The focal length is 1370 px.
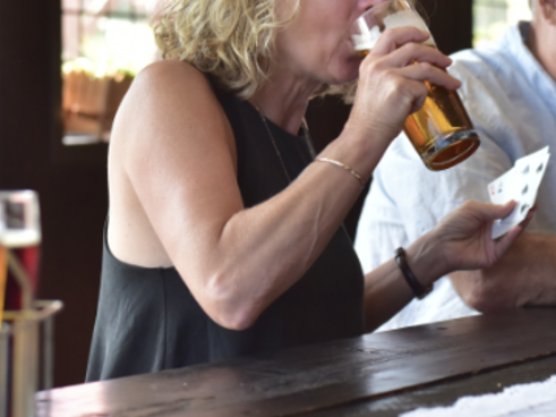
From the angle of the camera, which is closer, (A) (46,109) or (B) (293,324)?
(B) (293,324)

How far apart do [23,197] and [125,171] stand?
34.0 inches

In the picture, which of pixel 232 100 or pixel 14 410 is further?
pixel 232 100

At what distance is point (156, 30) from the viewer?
2042mm

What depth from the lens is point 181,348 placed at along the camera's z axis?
5.73 ft

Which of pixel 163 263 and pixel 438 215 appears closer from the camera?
pixel 163 263

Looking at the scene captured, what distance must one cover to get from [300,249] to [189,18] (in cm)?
50

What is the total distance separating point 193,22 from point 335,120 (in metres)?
3.18

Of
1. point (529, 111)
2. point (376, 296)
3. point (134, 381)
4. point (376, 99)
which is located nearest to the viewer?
point (134, 381)

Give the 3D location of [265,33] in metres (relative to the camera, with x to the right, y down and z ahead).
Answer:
(-0.02, -0.24, 1.85)

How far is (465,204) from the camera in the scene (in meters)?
1.90

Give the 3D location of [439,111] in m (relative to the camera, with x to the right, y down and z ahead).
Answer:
(0.21, -0.13, 1.76)

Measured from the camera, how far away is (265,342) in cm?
176

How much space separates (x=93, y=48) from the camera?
445cm

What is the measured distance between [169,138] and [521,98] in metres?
0.93

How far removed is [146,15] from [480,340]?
10.6 feet

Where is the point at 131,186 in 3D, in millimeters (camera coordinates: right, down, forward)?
(-187, -29, 1774)

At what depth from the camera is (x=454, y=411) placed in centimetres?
111

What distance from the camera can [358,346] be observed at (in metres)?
1.52

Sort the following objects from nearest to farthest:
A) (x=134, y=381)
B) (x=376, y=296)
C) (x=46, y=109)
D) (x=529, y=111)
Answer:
1. (x=134, y=381)
2. (x=376, y=296)
3. (x=529, y=111)
4. (x=46, y=109)

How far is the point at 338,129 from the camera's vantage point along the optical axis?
501 cm

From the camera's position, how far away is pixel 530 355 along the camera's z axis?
145cm

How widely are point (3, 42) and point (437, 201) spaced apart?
2172mm
